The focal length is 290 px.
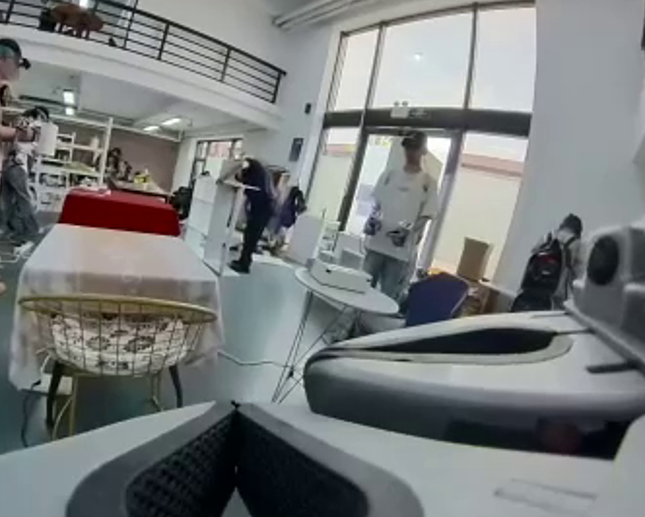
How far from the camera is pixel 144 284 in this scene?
78.2 centimetres

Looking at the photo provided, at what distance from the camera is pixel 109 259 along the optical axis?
2.663 ft

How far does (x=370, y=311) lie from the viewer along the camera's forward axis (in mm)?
1195

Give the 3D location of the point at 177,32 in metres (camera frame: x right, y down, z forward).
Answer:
(-2.239, -4.005, 3.907)

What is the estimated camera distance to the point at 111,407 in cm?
91.0

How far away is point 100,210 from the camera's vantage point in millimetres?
1394

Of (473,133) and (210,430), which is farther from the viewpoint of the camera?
(473,133)

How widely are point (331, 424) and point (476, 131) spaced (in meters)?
4.56

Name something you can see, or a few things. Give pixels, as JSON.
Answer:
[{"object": "chair", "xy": [96, 339]}]

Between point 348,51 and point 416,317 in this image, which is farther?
point 348,51

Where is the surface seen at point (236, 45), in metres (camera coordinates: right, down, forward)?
(-1.419, -4.114, 4.741)

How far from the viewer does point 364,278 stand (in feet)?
4.58

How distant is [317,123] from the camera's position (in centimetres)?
526.4

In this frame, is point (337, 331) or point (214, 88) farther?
point (214, 88)

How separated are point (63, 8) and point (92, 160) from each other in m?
2.59

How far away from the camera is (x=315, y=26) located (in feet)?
16.92

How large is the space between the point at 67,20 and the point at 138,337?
211.78 inches

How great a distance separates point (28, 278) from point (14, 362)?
0.909 ft
